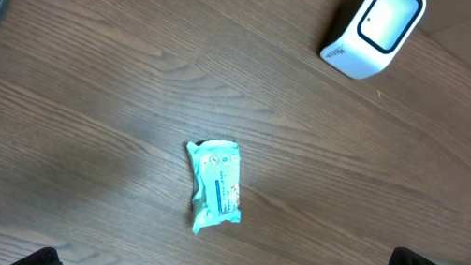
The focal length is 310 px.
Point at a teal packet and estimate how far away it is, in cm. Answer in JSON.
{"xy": [214, 156], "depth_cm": 42.2}
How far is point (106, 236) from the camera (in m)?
0.410
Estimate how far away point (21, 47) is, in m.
0.369
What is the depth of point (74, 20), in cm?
38.3
